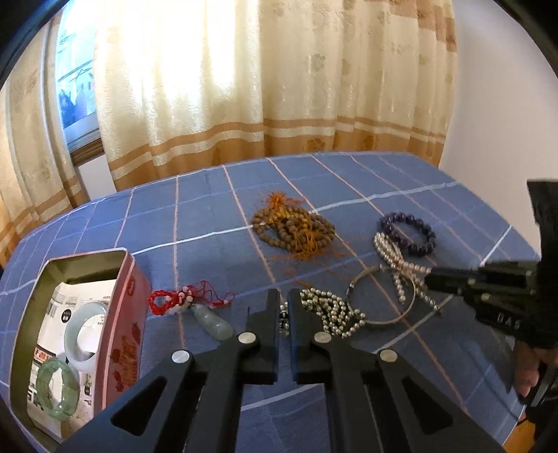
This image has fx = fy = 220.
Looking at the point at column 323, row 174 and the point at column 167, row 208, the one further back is the point at column 323, row 174.
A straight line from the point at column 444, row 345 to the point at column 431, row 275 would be 6.7 centimeters long.
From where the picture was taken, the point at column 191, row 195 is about 30.6 centimeters away.
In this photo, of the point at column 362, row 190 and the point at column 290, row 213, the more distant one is the point at column 362, row 190.
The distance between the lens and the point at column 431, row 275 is 15.7 centimeters.
